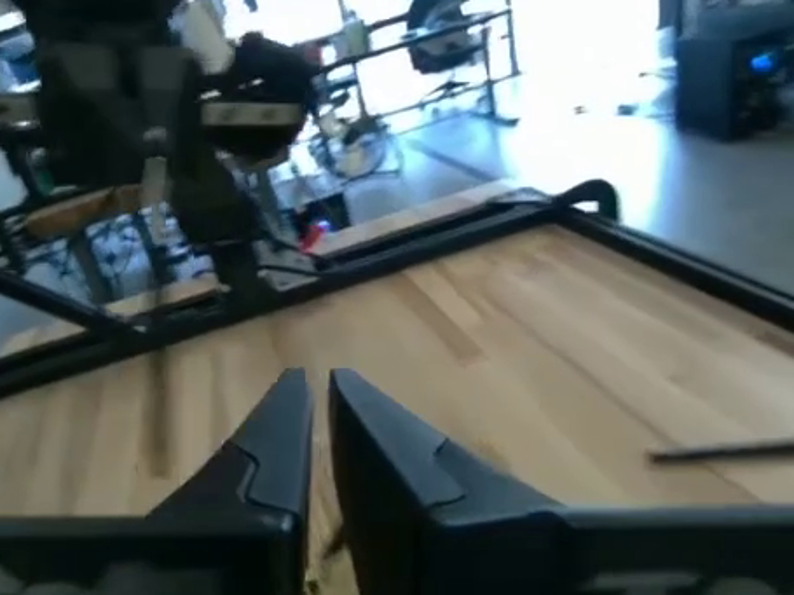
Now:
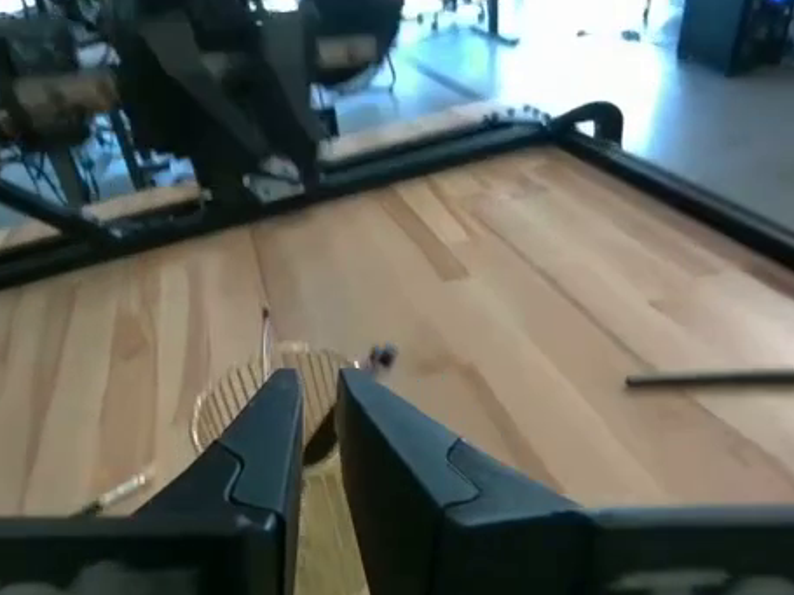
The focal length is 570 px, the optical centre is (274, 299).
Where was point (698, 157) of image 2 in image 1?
[702, 226]
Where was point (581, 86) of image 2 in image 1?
[584, 161]
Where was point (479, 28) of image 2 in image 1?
[478, 111]
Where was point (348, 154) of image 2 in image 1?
[359, 242]
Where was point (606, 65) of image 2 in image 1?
[605, 140]
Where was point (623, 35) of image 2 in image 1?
[620, 110]
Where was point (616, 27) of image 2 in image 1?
[613, 102]
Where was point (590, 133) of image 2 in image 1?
[590, 210]
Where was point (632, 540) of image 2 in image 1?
on the gripper
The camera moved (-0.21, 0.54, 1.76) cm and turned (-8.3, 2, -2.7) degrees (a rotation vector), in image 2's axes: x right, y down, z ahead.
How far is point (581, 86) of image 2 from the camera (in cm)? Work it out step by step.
In image 1: (584, 161)
Lens distortion: small
With the camera's turn undone = (584, 161) rotated by (8.3, -2, 2.7) degrees = (580, 88)
Disparity in y = 88 - 86 = 2 px, too small to triangulate
Depth by eye ≈ 297.5 cm
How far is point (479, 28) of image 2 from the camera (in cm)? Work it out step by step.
In image 1: (478, 111)
Lens distortion: small
With the camera's turn undone = (478, 111) rotated by (8.3, -2, 2.7) degrees = (478, 27)
Disparity in x = 478 - 479 = -1 px, too small to triangulate
Depth by eye ≈ 428.2 cm
